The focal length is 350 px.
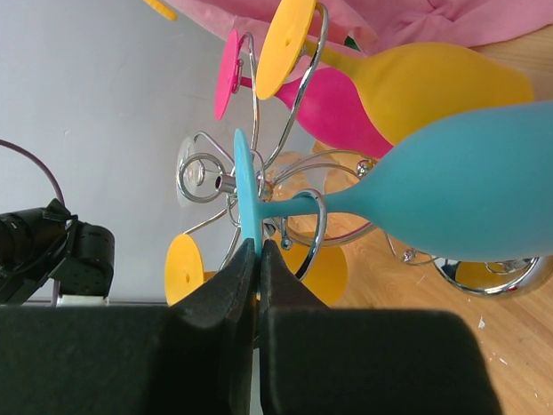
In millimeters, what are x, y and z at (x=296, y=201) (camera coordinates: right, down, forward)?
(9, -3, 150)

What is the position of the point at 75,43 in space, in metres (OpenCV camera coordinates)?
(-0.337, -0.274, 0.569)

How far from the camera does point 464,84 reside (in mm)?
213

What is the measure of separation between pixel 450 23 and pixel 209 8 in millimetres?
333

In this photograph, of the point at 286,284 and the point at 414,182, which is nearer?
the point at 286,284

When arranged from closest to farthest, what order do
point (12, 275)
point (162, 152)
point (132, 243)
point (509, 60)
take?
point (12, 275)
point (509, 60)
point (162, 152)
point (132, 243)

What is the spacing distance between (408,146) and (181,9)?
12.00 inches

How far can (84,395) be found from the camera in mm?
29

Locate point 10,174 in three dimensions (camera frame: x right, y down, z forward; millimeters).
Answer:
(-498, -62, 638)

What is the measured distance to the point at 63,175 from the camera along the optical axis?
0.674 metres

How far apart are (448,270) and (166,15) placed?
0.439m

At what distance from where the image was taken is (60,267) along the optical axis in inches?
15.43

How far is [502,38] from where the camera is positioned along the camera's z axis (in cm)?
41.3

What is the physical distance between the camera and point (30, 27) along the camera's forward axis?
53.7 cm

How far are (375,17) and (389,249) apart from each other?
0.346 meters

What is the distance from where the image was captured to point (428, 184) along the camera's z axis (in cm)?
13.6

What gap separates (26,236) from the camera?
14.25 inches

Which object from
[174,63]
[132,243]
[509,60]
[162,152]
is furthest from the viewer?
[132,243]

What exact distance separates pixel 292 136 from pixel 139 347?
2.588 ft

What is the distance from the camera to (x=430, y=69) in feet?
0.691

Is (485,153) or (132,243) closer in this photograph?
(485,153)

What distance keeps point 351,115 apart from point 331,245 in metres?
0.116

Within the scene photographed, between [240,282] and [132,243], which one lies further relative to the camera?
[132,243]
